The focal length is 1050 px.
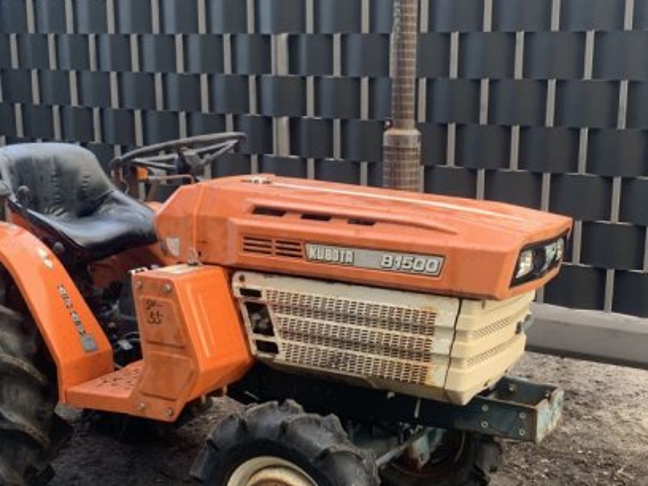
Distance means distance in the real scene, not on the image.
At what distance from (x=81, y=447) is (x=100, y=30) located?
280 cm

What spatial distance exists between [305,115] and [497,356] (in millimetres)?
2729

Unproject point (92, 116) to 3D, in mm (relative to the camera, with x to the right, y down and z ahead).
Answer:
(-1395, -760, 6416)

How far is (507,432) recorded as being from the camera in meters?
3.16

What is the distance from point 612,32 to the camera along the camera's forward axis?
15.8 ft

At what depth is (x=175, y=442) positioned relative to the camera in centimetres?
456

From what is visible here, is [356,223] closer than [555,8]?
Yes

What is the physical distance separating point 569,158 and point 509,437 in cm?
214

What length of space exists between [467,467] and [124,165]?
5.56 ft

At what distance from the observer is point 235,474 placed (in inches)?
123

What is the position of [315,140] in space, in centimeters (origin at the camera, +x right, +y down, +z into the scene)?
(-5, -55, 566)

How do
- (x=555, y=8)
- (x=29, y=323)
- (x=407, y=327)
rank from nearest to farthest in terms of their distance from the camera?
(x=407, y=327), (x=29, y=323), (x=555, y=8)

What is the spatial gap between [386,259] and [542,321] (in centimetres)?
227

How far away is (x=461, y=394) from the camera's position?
9.95ft

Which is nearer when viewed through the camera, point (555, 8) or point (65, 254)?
point (65, 254)

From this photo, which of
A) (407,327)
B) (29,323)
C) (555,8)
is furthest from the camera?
(555,8)

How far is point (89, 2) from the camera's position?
634cm

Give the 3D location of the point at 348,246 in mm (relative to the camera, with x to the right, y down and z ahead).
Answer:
(73, 12, 3090)

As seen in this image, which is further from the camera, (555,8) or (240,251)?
(555,8)

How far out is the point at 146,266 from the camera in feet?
13.6

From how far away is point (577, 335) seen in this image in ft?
16.5

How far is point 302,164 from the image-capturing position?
5723 mm

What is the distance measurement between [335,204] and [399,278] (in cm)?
38
